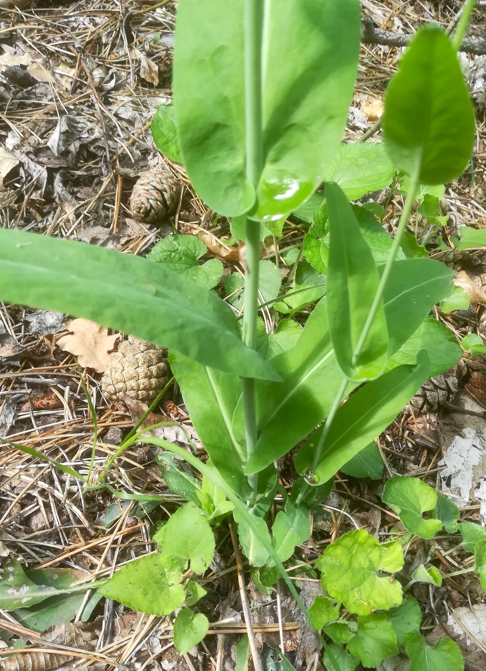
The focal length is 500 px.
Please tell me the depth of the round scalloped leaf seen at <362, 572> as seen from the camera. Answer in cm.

Its depth is about 24.8 cm.

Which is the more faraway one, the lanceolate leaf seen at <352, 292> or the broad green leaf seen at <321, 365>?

The farther one is the broad green leaf.

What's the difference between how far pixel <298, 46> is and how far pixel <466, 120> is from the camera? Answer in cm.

By about 4.1 cm.

